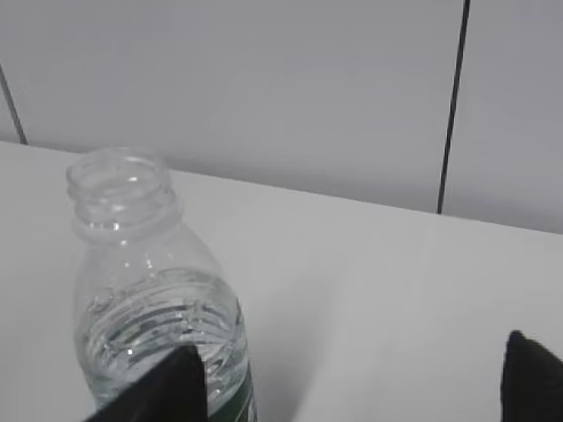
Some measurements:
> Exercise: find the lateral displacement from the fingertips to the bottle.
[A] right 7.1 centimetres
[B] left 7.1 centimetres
[B] left 7.1 centimetres
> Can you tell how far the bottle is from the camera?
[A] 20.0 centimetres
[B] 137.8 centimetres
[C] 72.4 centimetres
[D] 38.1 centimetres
[A] 20.0 centimetres
